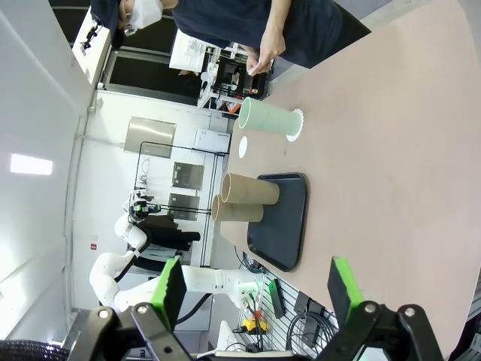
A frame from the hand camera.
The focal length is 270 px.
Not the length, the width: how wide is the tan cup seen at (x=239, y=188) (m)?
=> It's about 0.073 metres across.
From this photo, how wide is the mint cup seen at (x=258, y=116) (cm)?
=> Around 6.9 centimetres, I'd say.
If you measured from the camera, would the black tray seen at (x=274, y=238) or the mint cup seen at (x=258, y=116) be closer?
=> Pretty sure it's the mint cup.
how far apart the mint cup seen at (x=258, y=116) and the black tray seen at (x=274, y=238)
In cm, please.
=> roughly 35.6 centimetres
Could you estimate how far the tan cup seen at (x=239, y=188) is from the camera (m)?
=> Roughly 0.741 metres.
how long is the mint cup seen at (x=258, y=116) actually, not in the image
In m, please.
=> I'd put the mint cup seen at (x=258, y=116) at 0.172 metres.
